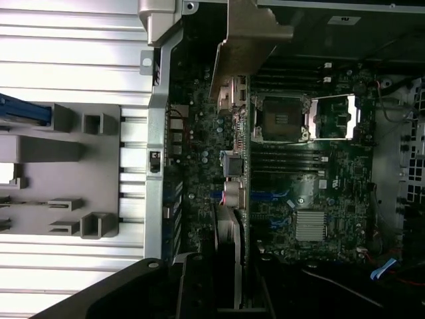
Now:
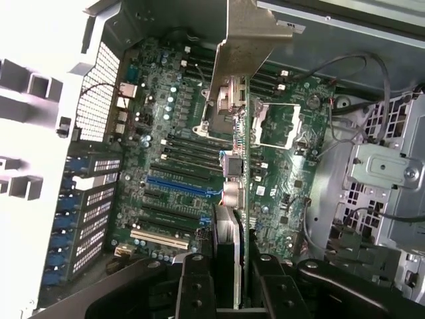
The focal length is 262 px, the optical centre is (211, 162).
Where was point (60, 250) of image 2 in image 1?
hidden
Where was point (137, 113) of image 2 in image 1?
[191, 132]
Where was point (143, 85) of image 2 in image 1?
[191, 103]
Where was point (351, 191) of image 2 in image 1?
[411, 167]
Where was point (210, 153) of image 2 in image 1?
[267, 157]
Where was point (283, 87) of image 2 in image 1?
[329, 79]
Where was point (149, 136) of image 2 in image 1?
[206, 152]
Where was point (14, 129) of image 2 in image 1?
[70, 169]
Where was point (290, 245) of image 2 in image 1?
[362, 232]
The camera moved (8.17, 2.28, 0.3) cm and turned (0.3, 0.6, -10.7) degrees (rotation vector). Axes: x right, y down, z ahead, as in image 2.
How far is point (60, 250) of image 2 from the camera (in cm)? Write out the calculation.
Match in image 1: hidden, so can't triangulate
Estimated depth ≈ 28.0 cm
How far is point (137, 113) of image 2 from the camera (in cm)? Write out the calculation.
Match in image 1: (191, 132)
Lens distortion: small
Corrected for the turn = (191, 132) rotated by (-0.3, -0.6, 10.7) degrees = (194, 130)
Parallax in x = 194 − 137 = 57 px
Pixels from centre = 194 − 211 = -17 px
Depth = (focal length × move right − pixels from centre × move ahead) ÷ parallax = (262 × 8.17 − (-17) × 0.3) ÷ 57 = (2140.54 − (-5.1)) ÷ 57 = 2145.64 ÷ 57 = 37.6 cm
